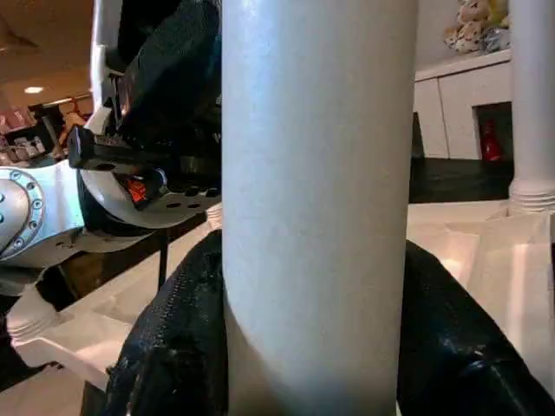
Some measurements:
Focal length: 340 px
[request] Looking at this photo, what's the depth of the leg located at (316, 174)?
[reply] about 6.2 cm
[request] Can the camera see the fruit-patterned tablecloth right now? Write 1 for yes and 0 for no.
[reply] 0
